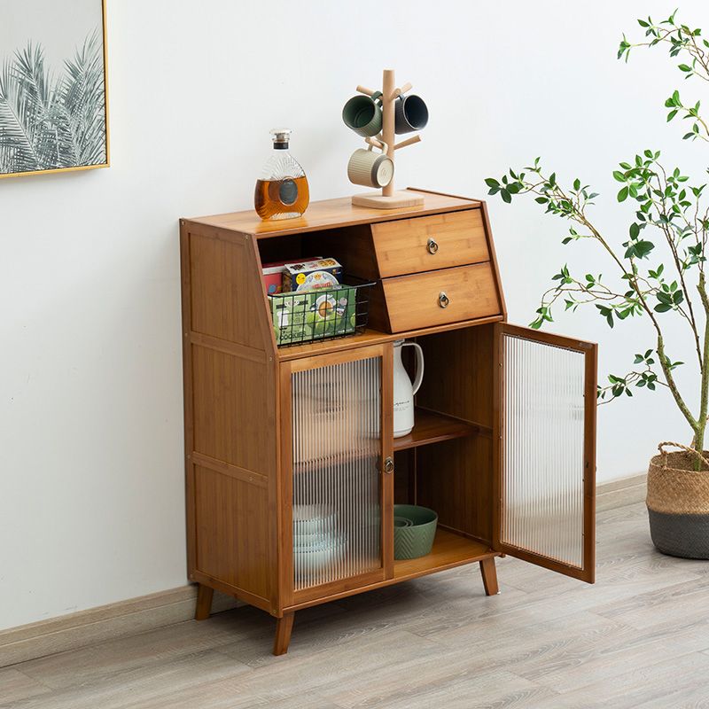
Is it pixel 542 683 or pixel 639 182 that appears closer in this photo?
pixel 542 683

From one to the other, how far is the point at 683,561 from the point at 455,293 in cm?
123

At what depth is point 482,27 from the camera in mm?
5246

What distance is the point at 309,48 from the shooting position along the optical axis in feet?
15.7

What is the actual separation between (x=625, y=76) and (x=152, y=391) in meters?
1.90

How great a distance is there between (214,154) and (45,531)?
0.95m

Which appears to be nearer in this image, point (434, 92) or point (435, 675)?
point (435, 675)

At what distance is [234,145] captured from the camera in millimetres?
4672

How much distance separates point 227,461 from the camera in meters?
4.57

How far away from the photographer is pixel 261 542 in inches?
176

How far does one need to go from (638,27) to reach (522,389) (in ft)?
4.70

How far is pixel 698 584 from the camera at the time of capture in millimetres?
5190

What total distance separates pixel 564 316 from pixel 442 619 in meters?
1.26

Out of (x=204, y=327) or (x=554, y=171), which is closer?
(x=204, y=327)

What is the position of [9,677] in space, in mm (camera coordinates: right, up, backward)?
(-762, -713, -4387)

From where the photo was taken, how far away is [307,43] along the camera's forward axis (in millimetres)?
4778

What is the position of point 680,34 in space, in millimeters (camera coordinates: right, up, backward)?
(862, 848, -5261)

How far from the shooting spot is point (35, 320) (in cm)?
435

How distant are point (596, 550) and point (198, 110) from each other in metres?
1.83

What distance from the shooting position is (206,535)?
15.6 ft

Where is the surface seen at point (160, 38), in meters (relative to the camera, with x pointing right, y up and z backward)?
(-0.43, 0.70, -4.43)
